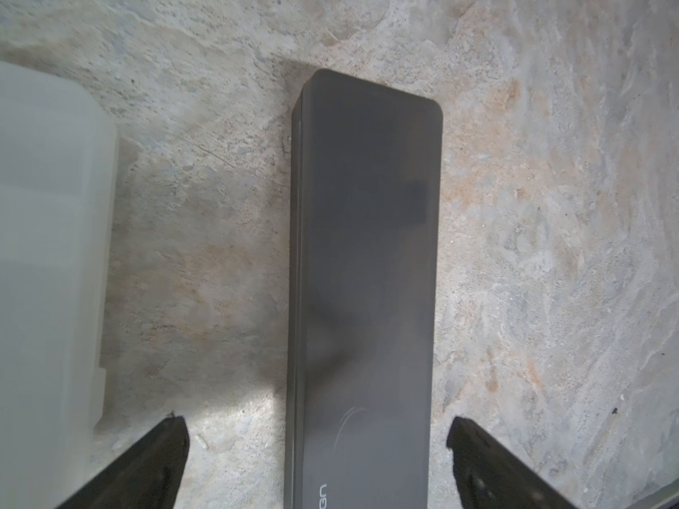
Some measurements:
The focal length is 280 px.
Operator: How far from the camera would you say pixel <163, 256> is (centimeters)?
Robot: 11.0
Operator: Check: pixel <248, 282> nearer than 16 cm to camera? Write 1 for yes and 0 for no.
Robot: 1
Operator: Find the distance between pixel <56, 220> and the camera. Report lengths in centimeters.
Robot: 7.9
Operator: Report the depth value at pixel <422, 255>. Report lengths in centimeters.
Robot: 13.5
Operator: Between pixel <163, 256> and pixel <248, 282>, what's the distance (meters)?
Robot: 0.035
